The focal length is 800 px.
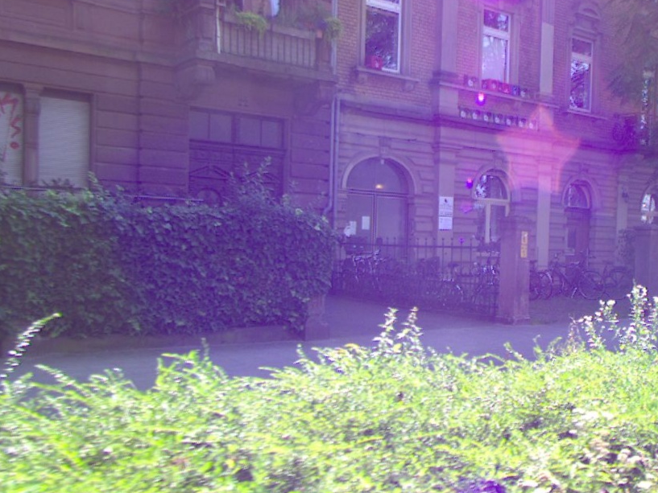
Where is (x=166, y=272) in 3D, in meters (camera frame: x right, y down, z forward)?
(-1.85, 0.29, 9.77)

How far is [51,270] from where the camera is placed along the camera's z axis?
902cm

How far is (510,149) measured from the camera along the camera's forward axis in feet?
67.9

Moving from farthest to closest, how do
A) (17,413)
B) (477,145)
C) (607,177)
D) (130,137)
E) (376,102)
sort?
(607,177) > (477,145) > (376,102) > (130,137) > (17,413)

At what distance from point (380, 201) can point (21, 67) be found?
9254mm

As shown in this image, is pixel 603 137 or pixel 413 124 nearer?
pixel 413 124

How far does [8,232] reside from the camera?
885cm

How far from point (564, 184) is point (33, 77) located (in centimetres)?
1392

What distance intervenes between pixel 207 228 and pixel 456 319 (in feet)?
16.3

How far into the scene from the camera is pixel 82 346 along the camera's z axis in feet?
30.8

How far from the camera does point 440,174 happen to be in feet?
64.1

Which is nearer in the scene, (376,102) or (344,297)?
(344,297)

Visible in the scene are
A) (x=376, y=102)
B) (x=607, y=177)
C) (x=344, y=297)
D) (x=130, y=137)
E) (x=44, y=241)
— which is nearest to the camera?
(x=44, y=241)

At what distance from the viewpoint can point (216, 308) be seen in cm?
1014

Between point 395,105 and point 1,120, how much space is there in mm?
8234

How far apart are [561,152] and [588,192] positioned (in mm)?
1955

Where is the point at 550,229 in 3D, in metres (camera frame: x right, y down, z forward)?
(6.24, -0.48, 21.81)

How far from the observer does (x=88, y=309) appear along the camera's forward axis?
938 centimetres

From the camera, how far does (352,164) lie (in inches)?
724

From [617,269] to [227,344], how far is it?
1241 cm

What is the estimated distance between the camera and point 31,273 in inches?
355

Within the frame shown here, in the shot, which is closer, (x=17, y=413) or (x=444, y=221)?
(x=17, y=413)

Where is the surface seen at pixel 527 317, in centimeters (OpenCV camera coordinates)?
(328, 113, 1284)
